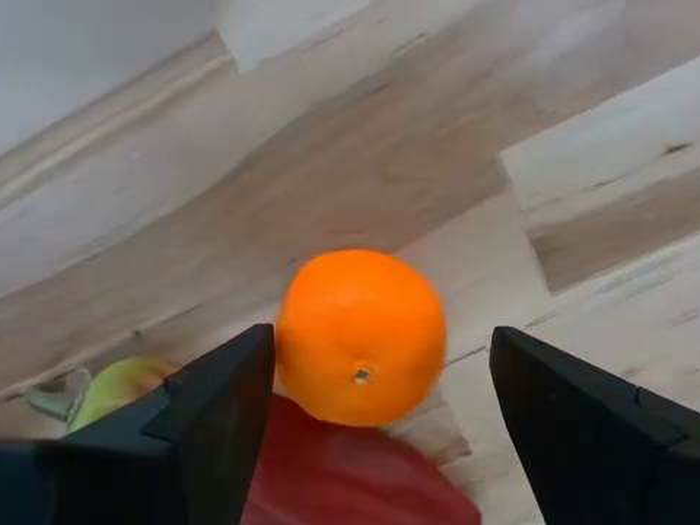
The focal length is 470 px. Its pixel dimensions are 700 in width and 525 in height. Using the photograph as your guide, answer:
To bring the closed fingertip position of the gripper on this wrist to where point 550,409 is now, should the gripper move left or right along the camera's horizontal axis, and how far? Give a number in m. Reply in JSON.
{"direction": "right", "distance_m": 0.025}

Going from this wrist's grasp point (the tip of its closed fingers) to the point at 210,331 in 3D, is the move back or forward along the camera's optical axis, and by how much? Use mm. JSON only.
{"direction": "forward", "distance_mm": 28}

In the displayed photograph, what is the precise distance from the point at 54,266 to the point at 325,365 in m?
0.083

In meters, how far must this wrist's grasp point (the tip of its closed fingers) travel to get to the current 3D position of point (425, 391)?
0.015

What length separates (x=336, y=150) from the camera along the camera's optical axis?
0.389 ft

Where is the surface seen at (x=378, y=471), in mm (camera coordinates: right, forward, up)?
(8, 135, -60)

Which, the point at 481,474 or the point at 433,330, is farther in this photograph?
the point at 481,474

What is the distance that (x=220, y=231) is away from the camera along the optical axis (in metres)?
0.126

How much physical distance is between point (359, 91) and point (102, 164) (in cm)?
6.8

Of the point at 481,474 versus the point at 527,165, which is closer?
the point at 527,165

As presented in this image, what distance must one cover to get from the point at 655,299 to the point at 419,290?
7.4cm

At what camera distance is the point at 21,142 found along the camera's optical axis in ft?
0.387

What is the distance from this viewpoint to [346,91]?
4.46 inches

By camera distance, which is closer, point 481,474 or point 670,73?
point 670,73

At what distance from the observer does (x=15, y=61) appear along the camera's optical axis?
111 mm

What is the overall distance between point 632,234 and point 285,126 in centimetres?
9.6

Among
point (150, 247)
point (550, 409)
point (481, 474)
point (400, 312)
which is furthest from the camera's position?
point (481, 474)

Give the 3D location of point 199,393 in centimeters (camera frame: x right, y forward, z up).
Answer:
(-2.3, 7.1, -2.0)

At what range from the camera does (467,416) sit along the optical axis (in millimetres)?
148

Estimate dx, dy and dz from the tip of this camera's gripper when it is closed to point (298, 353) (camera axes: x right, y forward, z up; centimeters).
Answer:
(-2.2, 0.0, -0.1)

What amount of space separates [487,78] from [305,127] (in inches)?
1.78

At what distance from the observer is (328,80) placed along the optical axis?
113 millimetres

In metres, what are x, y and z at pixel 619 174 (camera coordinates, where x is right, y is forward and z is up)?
(0.069, 0.120, 0.023)

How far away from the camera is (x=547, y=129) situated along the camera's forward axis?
4.58 inches

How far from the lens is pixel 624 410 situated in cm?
6.7

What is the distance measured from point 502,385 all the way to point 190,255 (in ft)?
0.282

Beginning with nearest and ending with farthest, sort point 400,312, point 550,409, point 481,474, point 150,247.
point 550,409
point 400,312
point 150,247
point 481,474
